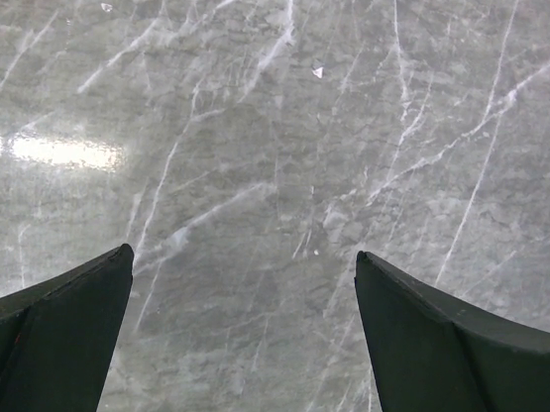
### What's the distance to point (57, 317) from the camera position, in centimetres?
9.3 centimetres.

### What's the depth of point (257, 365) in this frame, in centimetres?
Close to 33.0 centimetres.

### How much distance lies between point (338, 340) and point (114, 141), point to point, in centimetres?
Best guess: 25.9 centimetres.

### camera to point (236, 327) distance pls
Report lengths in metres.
I'd say 0.323 metres.

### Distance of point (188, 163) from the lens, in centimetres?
Point (188, 163) sits about 30.6 centimetres away.

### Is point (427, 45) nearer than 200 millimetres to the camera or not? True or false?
False

